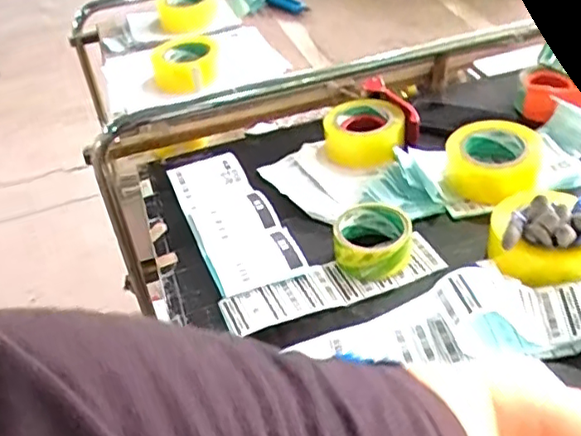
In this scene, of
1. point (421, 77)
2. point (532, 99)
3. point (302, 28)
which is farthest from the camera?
point (302, 28)

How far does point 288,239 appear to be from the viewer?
2.509 feet

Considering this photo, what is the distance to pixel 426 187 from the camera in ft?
2.641

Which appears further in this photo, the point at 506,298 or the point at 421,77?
the point at 421,77

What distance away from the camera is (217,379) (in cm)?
16.2

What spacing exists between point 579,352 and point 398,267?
209 millimetres

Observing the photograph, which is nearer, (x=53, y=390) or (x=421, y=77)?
(x=53, y=390)

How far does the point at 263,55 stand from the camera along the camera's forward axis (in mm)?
1177

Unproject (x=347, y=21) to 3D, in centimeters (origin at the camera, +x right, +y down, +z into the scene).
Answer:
(11.6, -39.9, 125.1)

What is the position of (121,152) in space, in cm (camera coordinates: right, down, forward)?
(-27.2, -10.6, 99.4)

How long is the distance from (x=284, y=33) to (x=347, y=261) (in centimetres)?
79.1

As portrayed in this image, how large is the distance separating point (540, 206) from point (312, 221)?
0.285m

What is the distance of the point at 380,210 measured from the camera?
76.7cm

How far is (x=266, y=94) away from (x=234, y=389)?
893 mm

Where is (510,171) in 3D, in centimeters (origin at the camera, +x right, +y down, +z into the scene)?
(28.0, -6.0, 78.8)

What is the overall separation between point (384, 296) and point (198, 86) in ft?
1.908

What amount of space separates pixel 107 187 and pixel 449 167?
21.53 inches

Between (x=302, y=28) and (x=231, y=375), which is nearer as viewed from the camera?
(x=231, y=375)

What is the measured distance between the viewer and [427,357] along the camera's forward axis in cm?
62.4

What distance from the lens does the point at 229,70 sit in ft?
3.724

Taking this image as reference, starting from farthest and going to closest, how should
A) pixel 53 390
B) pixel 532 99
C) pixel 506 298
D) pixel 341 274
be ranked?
pixel 532 99 > pixel 341 274 > pixel 506 298 > pixel 53 390

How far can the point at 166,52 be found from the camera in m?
1.207

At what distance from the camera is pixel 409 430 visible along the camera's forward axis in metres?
0.213
